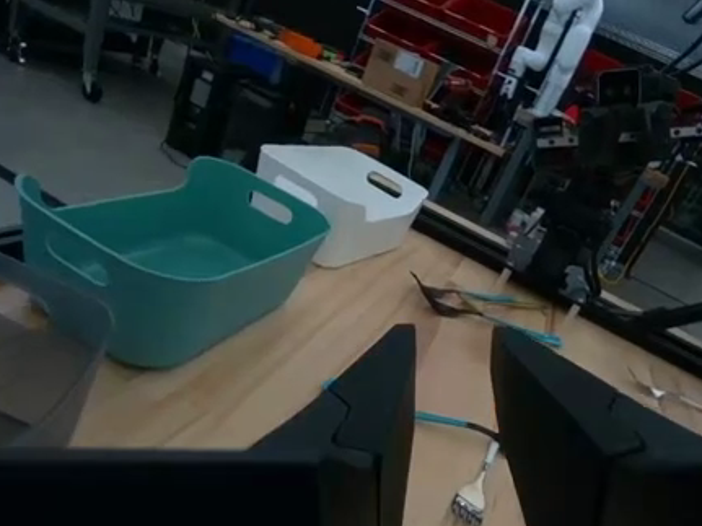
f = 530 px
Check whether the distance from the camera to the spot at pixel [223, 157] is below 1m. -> Nope.
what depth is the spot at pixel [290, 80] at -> 333.9cm.
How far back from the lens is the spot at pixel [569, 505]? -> 6.6cm.
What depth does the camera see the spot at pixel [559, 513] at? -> 6.9cm.
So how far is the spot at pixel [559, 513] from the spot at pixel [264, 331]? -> 37.3cm.
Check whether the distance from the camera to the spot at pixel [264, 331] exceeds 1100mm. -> Nope.
